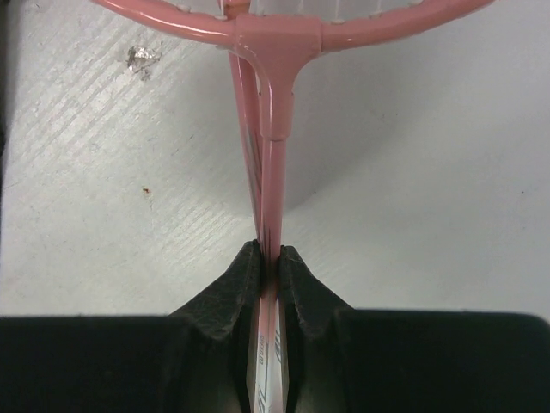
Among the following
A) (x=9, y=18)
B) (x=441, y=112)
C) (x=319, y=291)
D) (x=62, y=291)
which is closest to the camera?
(x=319, y=291)

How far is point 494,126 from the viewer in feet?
0.511

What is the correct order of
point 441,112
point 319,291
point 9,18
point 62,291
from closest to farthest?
point 319,291
point 9,18
point 441,112
point 62,291

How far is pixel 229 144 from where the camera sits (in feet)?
0.484

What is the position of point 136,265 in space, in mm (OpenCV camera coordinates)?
(-63, 27, 170)

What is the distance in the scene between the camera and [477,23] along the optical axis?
13.5cm

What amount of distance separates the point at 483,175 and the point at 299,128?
0.088 m

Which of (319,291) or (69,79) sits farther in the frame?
(69,79)

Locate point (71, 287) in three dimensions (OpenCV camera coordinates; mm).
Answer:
(-94, 38, 173)

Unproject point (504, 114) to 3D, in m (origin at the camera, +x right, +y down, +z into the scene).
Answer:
(0.095, -0.038, 0.153)

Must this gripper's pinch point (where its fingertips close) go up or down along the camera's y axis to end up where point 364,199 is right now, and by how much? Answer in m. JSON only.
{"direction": "up", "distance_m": 0.021}

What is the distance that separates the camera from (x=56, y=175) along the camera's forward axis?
0.147 m

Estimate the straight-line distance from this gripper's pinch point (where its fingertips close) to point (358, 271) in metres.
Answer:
0.058

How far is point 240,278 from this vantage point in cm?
10.4

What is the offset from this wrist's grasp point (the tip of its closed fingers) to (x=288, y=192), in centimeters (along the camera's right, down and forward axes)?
(0.8, -2.4, 1.1)

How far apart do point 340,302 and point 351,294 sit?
10.8cm

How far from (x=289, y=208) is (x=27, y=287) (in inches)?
4.93

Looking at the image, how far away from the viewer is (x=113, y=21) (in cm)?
12.3

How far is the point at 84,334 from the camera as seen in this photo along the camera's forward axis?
3.2 cm

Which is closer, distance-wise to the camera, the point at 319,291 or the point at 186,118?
the point at 319,291

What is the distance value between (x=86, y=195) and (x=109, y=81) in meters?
0.048

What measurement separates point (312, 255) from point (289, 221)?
2.2 cm

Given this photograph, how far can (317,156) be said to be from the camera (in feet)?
0.504

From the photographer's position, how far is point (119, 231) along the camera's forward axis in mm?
161

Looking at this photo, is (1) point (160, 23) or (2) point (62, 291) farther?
(2) point (62, 291)

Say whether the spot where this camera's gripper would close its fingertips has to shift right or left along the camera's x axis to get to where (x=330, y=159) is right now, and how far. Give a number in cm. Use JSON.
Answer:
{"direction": "right", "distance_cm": 2.5}

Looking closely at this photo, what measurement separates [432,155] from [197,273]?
11.8 cm
